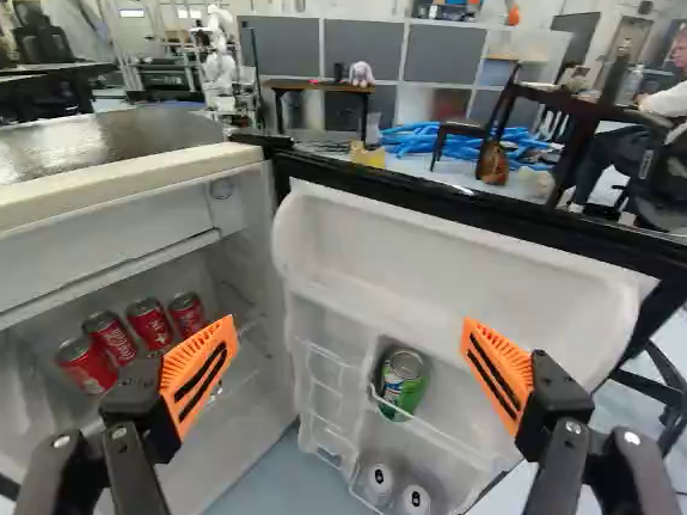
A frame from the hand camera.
The surface at [390, 126] or the surface at [645, 486], which one's closer?

the surface at [645, 486]

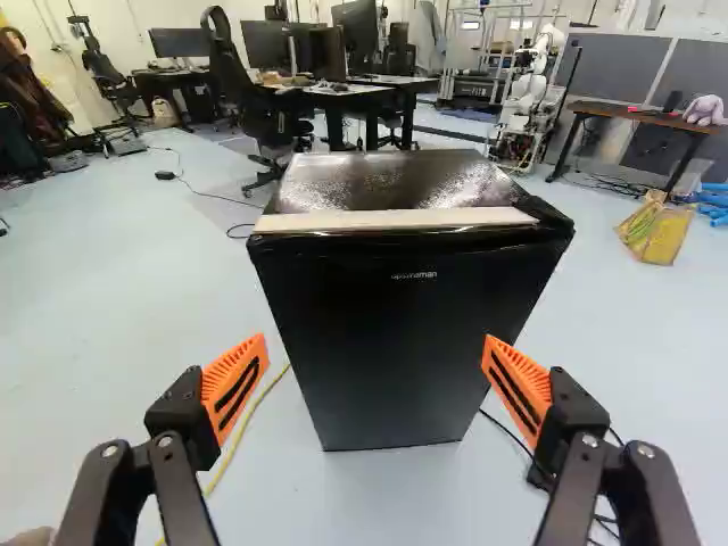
The surface at [223, 27] or the surface at [322, 315], which one's closer?

the surface at [322, 315]

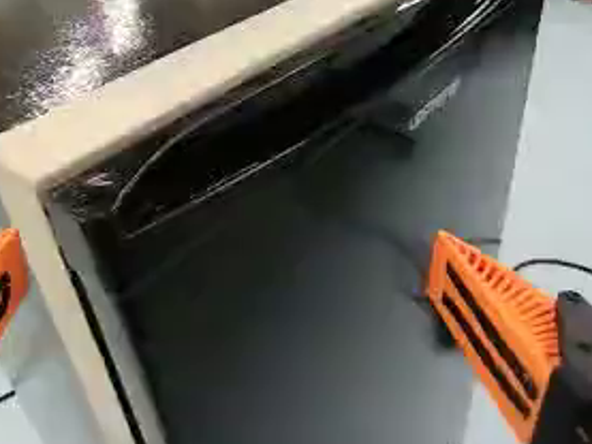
The surface at [334, 310] or the surface at [343, 395], which one's closer?

the surface at [334, 310]

